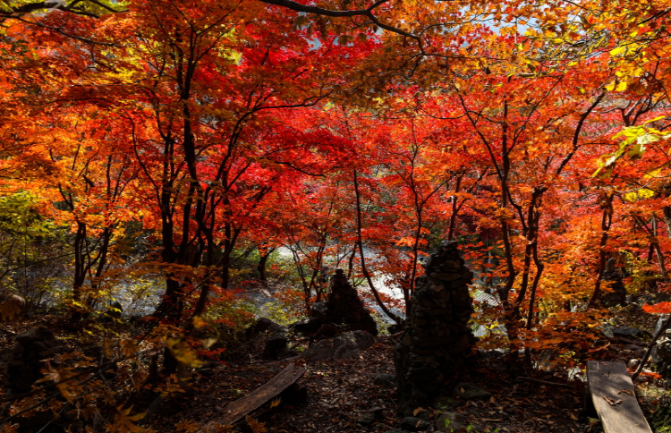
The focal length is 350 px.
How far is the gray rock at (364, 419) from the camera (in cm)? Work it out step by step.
Opposite edges: (355, 420), (375, 420)
Actual size ≈ 27.4 cm
Size in pixels = 375 − 355 = 20 px
Depth = focal length × actual size ÷ size in pixels = 350 × 27.4 ÷ 20 = 479.5 cm
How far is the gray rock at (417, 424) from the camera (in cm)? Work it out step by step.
Opposite edges: (400, 423), (430, 423)
Actual size ≈ 36.1 cm
Size in pixels = 430 − 400 = 30 px
Depth = focal length × actual size ÷ size in pixels = 350 × 36.1 ÷ 30 = 421.2 cm
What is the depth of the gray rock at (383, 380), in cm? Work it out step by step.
Opposite edges: (374, 379), (396, 381)
Actual size ≈ 36.8 cm
Size in pixels = √((396 − 374)² + (381 − 379)²) = 22 px
Depth = focal length × actual size ÷ size in pixels = 350 × 36.8 ÷ 22 = 585.5 cm
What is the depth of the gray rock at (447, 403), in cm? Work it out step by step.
Opposite edges: (436, 401), (458, 405)
Actual size ≈ 29.1 cm
Size in pixels = √((458 − 436)² + (405 − 401)²) = 22 px
Depth = focal length × actual size ÷ size in pixels = 350 × 29.1 ÷ 22 = 463.0 cm
